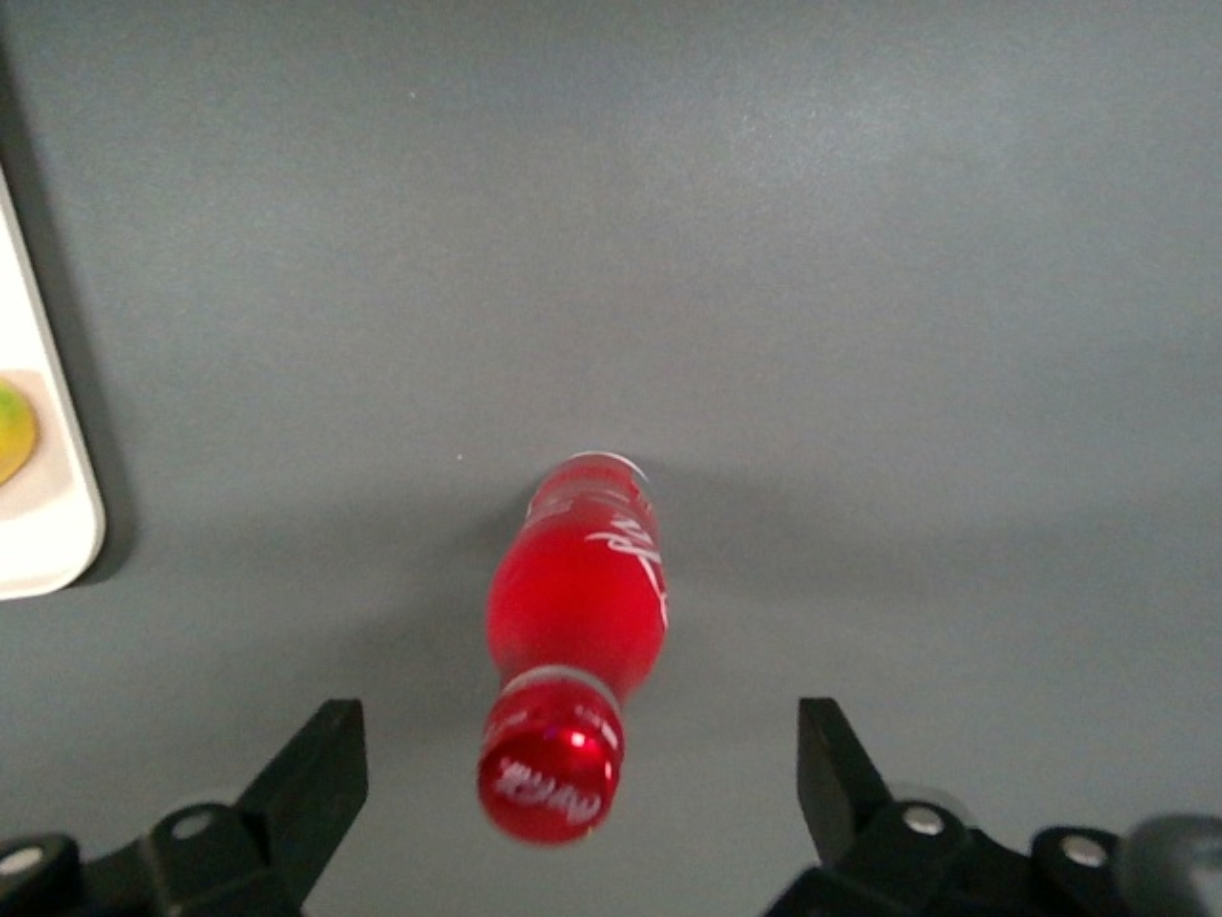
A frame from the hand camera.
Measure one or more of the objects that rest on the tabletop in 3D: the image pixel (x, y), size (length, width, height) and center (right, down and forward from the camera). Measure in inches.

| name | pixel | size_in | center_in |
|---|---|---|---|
| red bottle | [577, 618] | [1.7, 1.5, 7.1] | [-0.3, 1.2, 8.5] |

